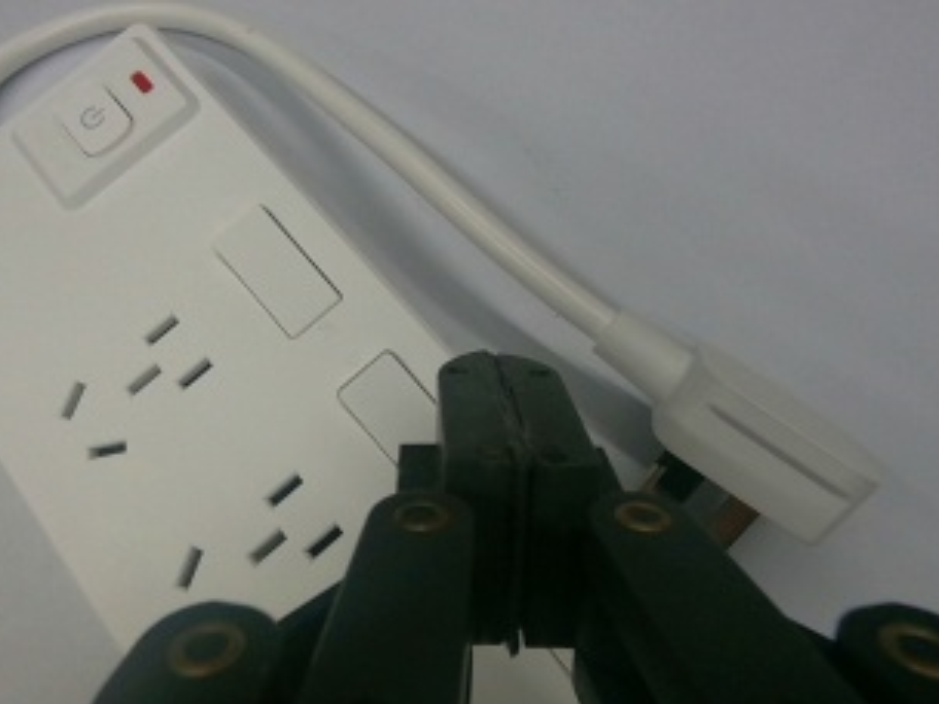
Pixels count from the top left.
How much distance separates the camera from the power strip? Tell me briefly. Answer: Around 136 millimetres.
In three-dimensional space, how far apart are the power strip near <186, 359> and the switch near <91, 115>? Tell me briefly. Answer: Close to 63 millimetres.
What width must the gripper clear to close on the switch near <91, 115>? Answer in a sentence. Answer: I'd estimate 12 millimetres.
